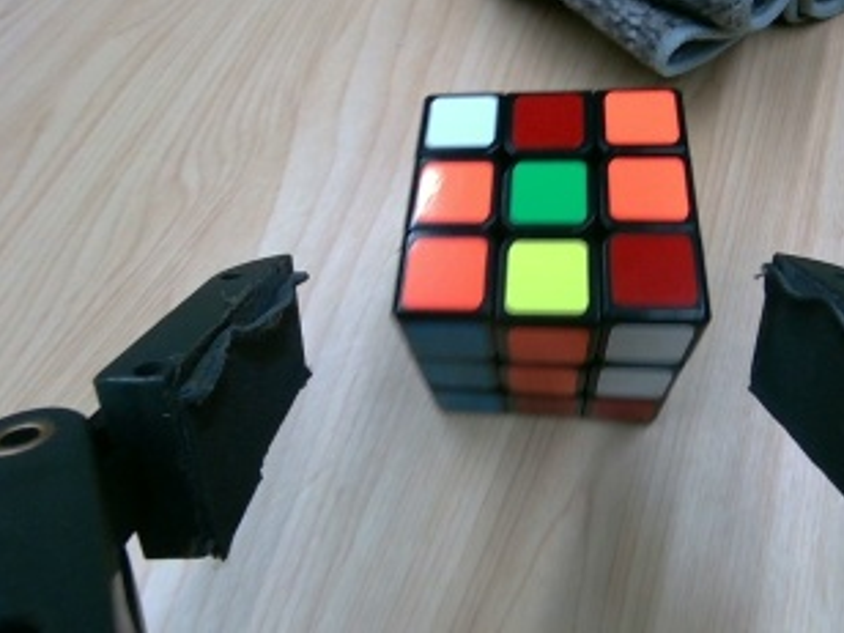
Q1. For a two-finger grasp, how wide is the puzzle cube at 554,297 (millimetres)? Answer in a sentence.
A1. The span of the puzzle cube at 554,297 from edge to edge is 54 millimeters.

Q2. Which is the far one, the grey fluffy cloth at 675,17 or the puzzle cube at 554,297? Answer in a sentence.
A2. When the grey fluffy cloth at 675,17 and the puzzle cube at 554,297 are compared by camera distance, the farther is the grey fluffy cloth.

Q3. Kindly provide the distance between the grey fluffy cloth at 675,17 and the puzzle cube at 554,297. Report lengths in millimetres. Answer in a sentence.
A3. The grey fluffy cloth at 675,17 and the puzzle cube at 554,297 sit about 115 millimeters from each other.

